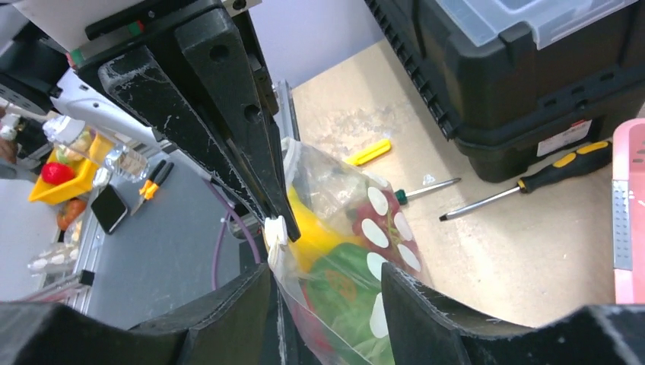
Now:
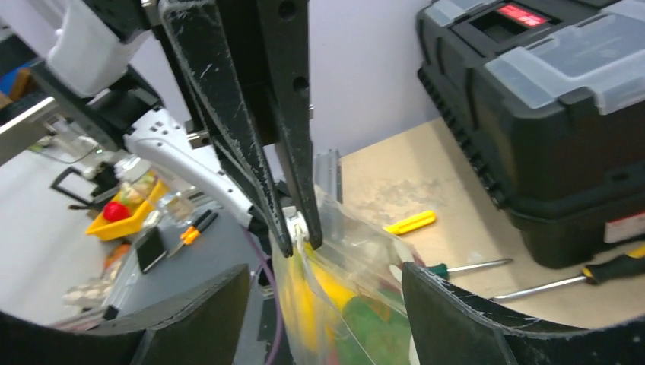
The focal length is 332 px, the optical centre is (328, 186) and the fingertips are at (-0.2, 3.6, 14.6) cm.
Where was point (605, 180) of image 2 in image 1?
[538, 107]
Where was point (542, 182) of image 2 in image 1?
[486, 114]
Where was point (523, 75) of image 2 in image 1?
[467, 6]
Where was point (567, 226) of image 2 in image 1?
[506, 150]
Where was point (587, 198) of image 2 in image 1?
[523, 124]
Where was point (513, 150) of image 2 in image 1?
[459, 86]
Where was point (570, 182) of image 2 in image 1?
[510, 112]
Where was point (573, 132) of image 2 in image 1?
[512, 68]
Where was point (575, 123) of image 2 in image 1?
[514, 59]
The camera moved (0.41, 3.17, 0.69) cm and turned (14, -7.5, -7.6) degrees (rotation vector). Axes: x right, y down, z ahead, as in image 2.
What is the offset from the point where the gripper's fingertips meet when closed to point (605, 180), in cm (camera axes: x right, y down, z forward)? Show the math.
Match in image 1: (538, 107)
Lens distortion: small
Corrected for the turn = (538, 107) rotated by (-14, 7.5, 7.6) degrees = (604, 219)
Disparity in y = 219 - 180 = 39 px
Pixels from centre = 219 - 186 = 33 px
Depth = (focal length * move down - pixels from centre * move ahead) / disparity = (332 * 3.17 - 33 * 0.69) / 39 = (1052.44 - 22.77) / 39 = 1029.67 / 39 = 26.4 cm
Right of the camera ≈ 22.5 cm
Down from the camera ≈ -0.5 cm
Offset = (right, down, depth) - fingertips = (22.5, -0.5, 26.4) - (-0.2, 3.6, 14.6) = (22.7, -4.1, 11.8) cm
If I closed now, would that point be between the fingertips? no
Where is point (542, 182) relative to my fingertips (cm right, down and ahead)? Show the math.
Match in image 1: (486, 114)
Lens distortion: small
Corrected for the turn = (486, 114) rotated by (-14, 7.5, 7.6) degrees = (544, 219)
Disparity in y = 219 - 182 = 37 px
Pixels from centre = 219 - 186 = 33 px
Depth = (focal length * move down - pixels from centre * move ahead) / disparity = (332 * 3.17 - 33 * 0.69) / 37 = (1052.44 - 22.77) / 37 = 1029.67 / 37 = 27.8 cm
Right of the camera ≈ 18.2 cm
Down from the camera ≈ -0.4 cm
Offset = (right, down, depth) - fingertips = (18.2, -0.4, 27.8) - (-0.2, 3.6, 14.6) = (18.4, -4.0, 13.2) cm
If I closed now, would that point be between the fingertips? no
